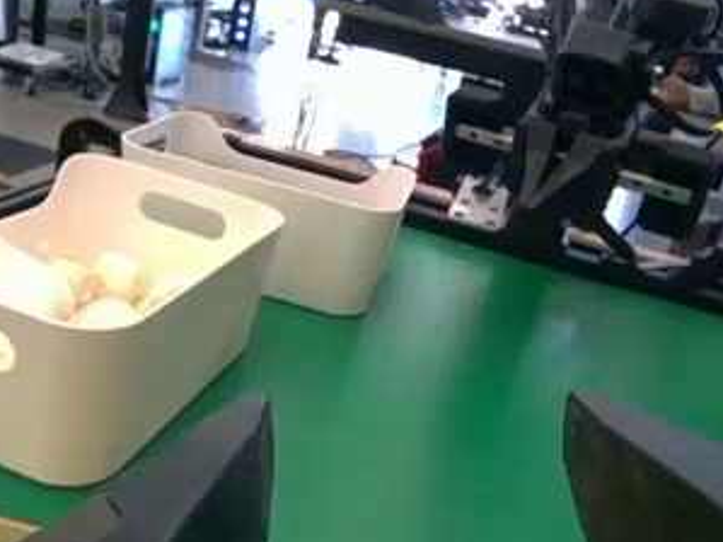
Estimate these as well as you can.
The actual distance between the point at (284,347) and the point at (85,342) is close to 198 mm.
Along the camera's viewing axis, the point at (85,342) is 291 mm out.
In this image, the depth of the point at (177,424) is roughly 387 mm.
